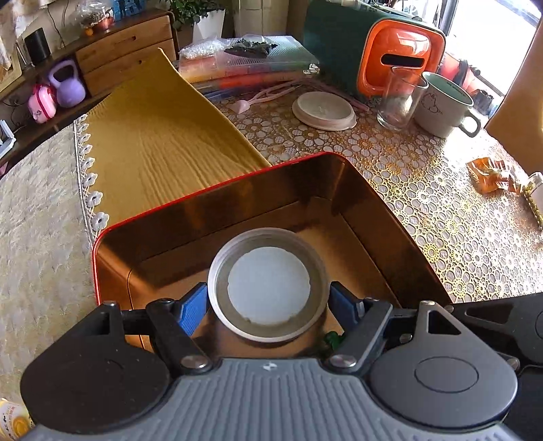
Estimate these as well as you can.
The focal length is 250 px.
the depth at the point at (225, 23)? Report lengths in centimeters. Just the number.
Answer:
114.8
how far the point at (285, 174) from the point at (87, 142)
Report lengths in centimeters. Just the number.
Answer:
29.6
What depth does the camera see the point at (87, 142) at? Report lengths in centimeters. Just the number.
Answer:
27.5
Is the point at (285, 174) more in the foreground than the point at (95, 245)? Yes or no?
Answer:
No
19 cm: is the point at (221, 277) farther than that from the camera? Yes or no?
Answer:
No
Guess how far the point at (197, 225) is from the lens. Report lengths in centimeters. Just the number.
Answer:
17.7
